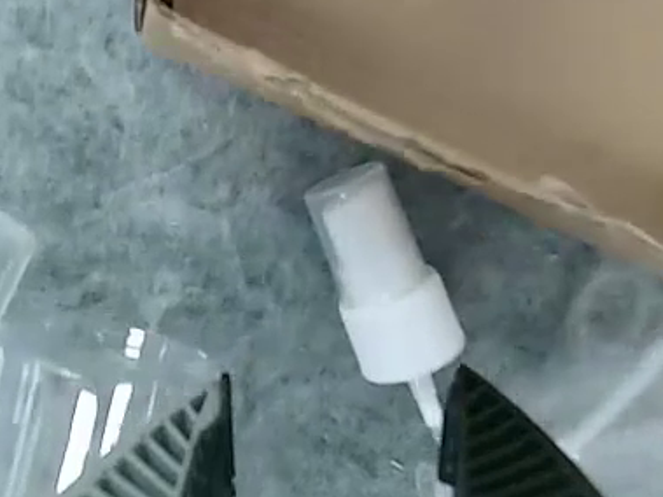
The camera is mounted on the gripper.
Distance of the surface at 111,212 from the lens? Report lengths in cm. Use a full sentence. The surface at 111,212 has a depth from the camera of 17.8 centimeters.
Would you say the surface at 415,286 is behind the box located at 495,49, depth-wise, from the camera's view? No.
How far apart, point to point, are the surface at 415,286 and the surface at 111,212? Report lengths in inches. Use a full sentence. A straight line from the surface at 415,286 to the surface at 111,212 would be 2.8 inches long.
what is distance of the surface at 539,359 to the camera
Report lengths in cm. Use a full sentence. Measured from the camera, the surface at 539,359 is 20.2 centimeters away.
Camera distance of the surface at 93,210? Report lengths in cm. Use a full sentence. From the lens, the surface at 93,210 is about 17.8 centimeters away.
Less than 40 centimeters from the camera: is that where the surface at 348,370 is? Yes.
